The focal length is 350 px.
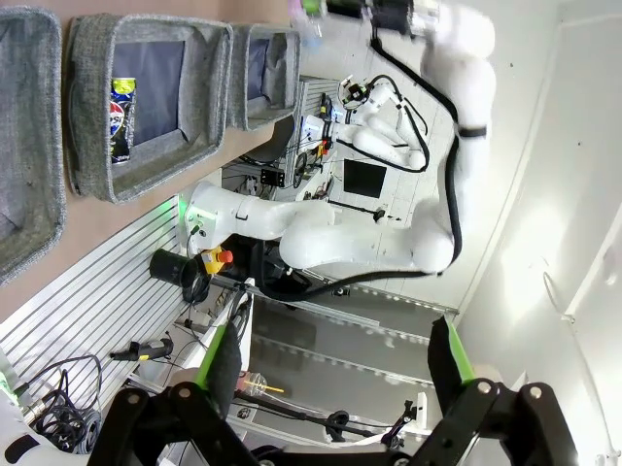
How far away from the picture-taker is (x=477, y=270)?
376.6cm

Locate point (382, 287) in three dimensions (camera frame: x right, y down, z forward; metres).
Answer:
(0.851, 0.608, 4.282)

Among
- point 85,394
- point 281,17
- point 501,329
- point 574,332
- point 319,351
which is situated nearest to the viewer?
point 85,394

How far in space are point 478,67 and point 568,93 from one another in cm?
272.2

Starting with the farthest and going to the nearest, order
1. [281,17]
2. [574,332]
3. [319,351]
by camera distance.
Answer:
[319,351], [574,332], [281,17]

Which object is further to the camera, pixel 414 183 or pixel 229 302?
pixel 414 183

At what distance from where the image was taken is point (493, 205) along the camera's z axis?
339.0 centimetres

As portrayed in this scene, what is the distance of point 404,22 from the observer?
50.0 centimetres

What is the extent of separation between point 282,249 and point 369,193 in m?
2.029

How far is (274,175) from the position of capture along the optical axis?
6.796 feet

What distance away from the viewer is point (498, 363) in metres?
2.645

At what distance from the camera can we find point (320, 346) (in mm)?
3521

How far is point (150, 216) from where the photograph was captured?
79.3 cm

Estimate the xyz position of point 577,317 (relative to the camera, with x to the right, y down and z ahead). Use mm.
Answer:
(1666, 500, 1740)

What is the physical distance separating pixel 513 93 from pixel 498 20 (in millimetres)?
734

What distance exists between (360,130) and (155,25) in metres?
1.619

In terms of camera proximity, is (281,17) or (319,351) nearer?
(281,17)

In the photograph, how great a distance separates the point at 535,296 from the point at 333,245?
2281 millimetres

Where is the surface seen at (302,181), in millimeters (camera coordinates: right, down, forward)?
(-70, -370, 2239)

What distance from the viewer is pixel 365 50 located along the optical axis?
3060mm

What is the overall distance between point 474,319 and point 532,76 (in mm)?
2628

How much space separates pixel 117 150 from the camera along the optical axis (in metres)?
0.379

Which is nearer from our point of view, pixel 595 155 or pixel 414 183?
pixel 595 155
